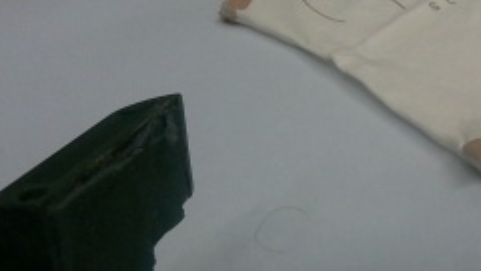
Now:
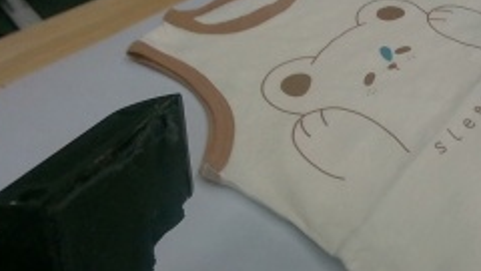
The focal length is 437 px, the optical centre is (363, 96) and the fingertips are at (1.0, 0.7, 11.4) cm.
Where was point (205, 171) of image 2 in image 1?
[225, 11]
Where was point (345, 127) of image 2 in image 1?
out of view
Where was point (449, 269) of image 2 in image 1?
[432, 72]
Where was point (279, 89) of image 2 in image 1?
out of view
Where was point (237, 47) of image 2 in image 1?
out of view
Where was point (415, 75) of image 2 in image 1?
out of view
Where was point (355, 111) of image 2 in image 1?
out of view
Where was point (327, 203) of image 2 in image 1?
[327, 33]
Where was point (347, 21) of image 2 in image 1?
out of view
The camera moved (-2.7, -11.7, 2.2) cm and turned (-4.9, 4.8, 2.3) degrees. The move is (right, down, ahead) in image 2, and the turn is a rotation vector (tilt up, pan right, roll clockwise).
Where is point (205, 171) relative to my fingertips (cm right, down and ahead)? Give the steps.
In image 1: (225, 11)
Lens distortion: small
Corrected for the turn = (225, 11) rotated by (4.9, -4.8, -2.3) degrees = (176, -25)
Shift in y = -25 - 171 = -196 px
Pixels from centre = -25 - 96 = -121 px
Depth = (focal length * move down - pixels from centre * move ahead) / shift = (437 * (-11.7) - (-121) * 2.2) / (-196) = (-5112.9 - (-266.2)) / (-196) = -4846.7 / (-196) = 24.7 cm
Right of the camera = (x - centre x) * depth / focal length = (205 - 363) * 24.7 / 437 = -8.9 cm
Down from the camera = (y - centre y) * depth / focal length = (171 - 96) * 24.7 / 437 = 4.2 cm
From the fingertips = (right, down, depth) - fingertips = (-8.9, 4.2, 24.7) - (1.0, 0.7, 11.4) = (-9.9, 3.5, 13.3) cm
Between the fingers? no
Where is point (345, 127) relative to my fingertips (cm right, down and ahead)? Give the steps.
In image 1: out of view, so can't triangulate
Estimated depth ≈ 27.6 cm
Right of the camera = (x - centre x) * depth / focal length = (345 - 363) * 27.6 / 437 = -1.1 cm
Down from the camera = (y - centre y) * depth / focal length = (127 - 96) * 27.6 / 437 = 2.0 cm
From the fingertips = (right, down, depth) - fingertips = (-1.1, 2.0, 27.6) - (1.0, 0.7, 11.4) = (-2.1, 1.3, 16.2) cm
Between the fingers? no
